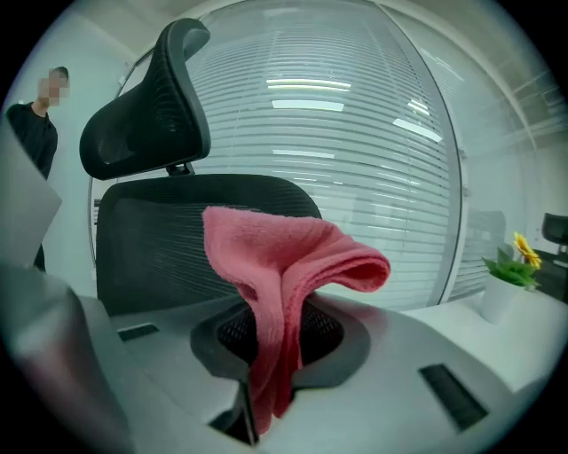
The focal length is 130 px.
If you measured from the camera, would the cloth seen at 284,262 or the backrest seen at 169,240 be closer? The cloth
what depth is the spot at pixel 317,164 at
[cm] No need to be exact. Approximately 23 cm
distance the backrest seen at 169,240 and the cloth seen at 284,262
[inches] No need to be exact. Approximately 8 in
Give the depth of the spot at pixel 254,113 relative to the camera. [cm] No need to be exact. Approximately 24 cm
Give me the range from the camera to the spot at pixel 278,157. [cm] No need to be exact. Approximately 24 cm
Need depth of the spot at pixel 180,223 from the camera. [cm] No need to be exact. Approximately 17 cm
